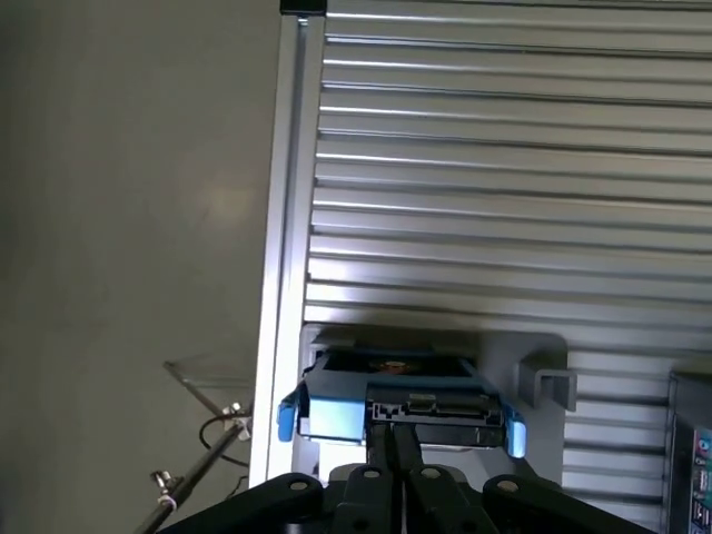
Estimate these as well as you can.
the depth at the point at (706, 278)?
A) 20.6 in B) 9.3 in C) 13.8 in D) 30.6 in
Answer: C) 13.8 in
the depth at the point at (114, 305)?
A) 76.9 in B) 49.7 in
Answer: B) 49.7 in
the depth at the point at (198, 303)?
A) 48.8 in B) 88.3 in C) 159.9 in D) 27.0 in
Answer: A) 48.8 in
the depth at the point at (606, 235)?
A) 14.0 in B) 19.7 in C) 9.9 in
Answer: A) 14.0 in
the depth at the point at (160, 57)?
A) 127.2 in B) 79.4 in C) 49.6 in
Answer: C) 49.6 in
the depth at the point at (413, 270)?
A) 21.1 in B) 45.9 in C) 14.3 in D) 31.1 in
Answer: C) 14.3 in
